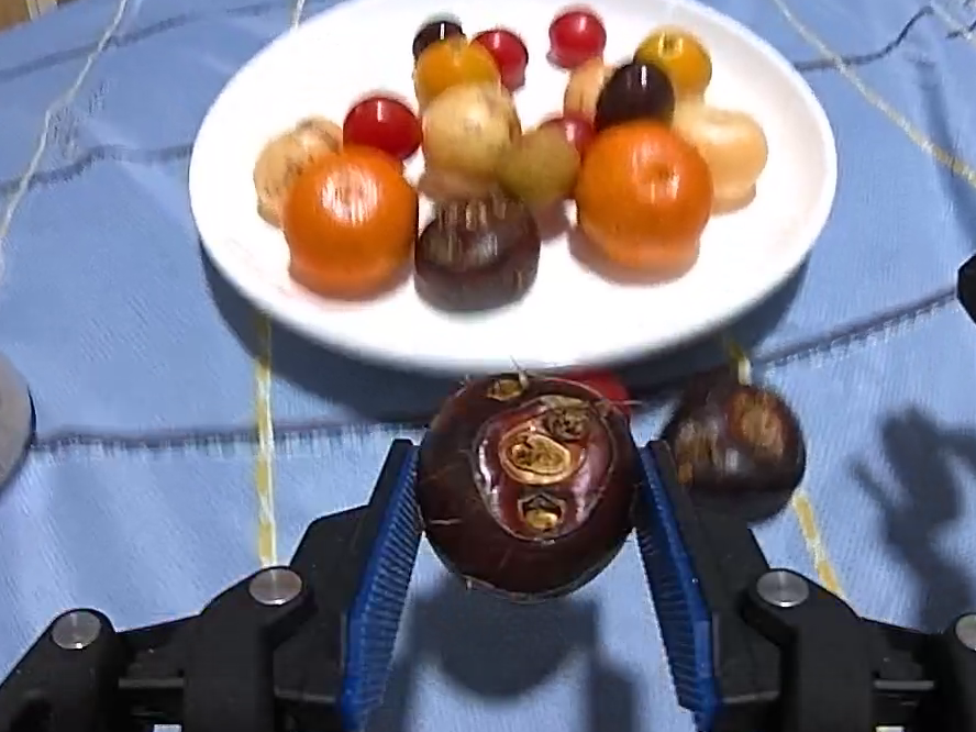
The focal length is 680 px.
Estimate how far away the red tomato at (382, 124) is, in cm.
24.7
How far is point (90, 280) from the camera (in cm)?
24.4
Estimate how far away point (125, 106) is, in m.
0.33
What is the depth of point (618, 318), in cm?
22.1
